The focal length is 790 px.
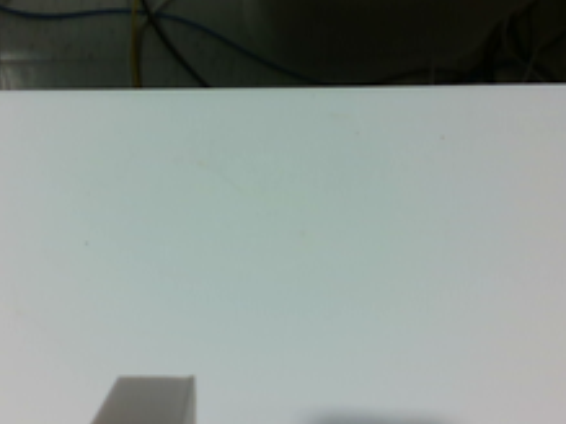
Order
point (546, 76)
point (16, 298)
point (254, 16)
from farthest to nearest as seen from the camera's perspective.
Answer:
point (546, 76) > point (254, 16) > point (16, 298)

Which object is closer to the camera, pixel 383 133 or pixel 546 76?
pixel 383 133

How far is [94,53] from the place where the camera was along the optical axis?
1.30 metres

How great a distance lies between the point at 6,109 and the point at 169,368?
147mm

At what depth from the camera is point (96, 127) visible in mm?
375

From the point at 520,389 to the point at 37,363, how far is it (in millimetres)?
233

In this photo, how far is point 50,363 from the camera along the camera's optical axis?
0.38 meters

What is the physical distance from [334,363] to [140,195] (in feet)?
0.41

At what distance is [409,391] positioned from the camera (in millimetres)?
391

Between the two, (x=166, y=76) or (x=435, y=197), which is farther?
(x=166, y=76)

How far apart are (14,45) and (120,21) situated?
18.0 centimetres

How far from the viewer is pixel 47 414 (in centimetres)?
37.9

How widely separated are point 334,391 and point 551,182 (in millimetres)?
145

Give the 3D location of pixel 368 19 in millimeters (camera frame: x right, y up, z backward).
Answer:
(105, 238, -982)

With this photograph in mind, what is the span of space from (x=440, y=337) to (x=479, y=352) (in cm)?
2.0

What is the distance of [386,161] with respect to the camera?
385 millimetres

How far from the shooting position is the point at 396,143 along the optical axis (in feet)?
1.26

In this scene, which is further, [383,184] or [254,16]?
[254,16]

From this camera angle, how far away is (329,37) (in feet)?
3.53

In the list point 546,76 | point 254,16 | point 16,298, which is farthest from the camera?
point 546,76

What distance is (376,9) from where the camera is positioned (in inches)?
36.90

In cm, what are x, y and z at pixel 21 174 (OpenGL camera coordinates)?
(-12.5, 1.8, -37.3)

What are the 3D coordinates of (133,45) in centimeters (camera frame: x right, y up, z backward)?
(-24.7, 27.5, -129.0)
